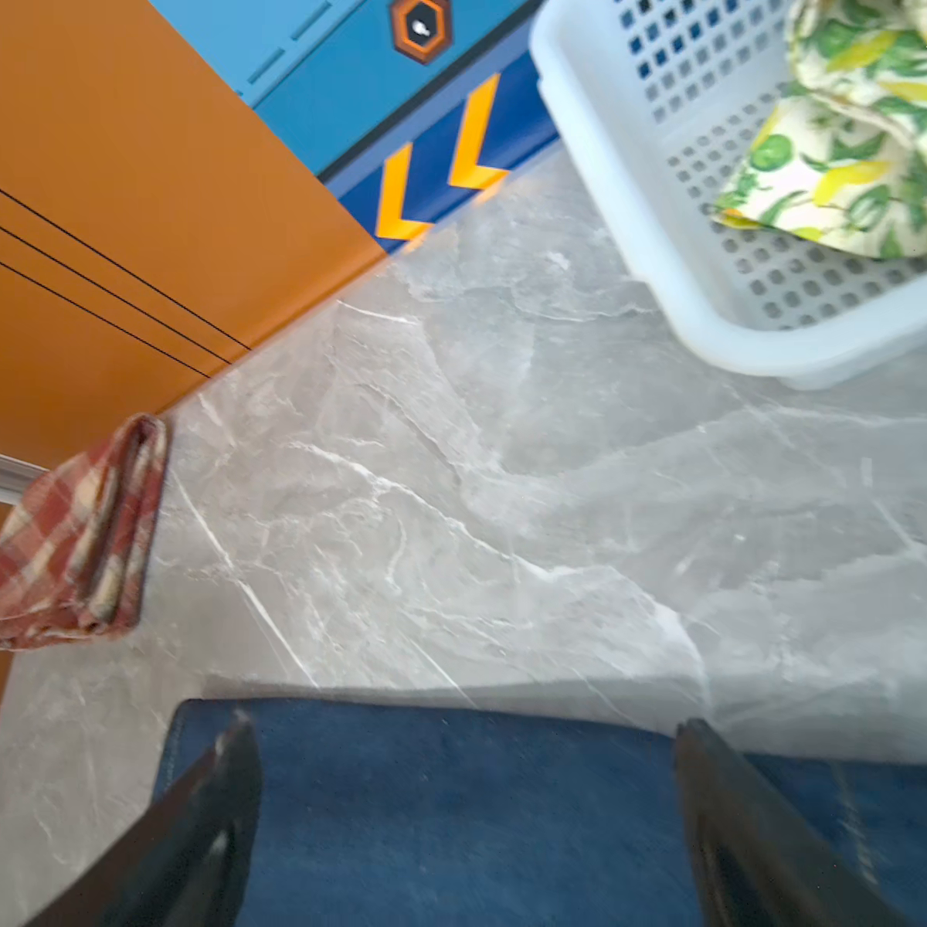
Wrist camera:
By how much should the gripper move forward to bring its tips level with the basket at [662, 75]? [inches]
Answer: 12.2 in.
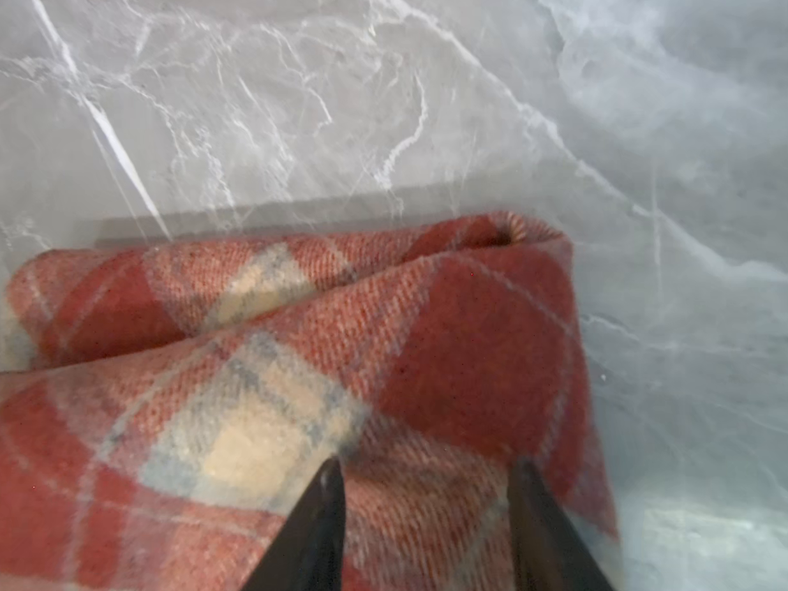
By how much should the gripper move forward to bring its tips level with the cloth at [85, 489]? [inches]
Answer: 0.3 in.
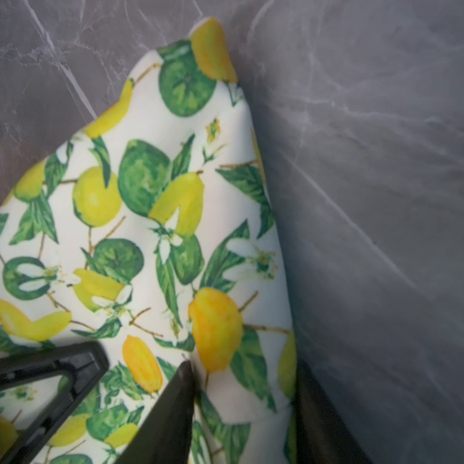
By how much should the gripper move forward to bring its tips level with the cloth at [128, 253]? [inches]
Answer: 1.2 in.
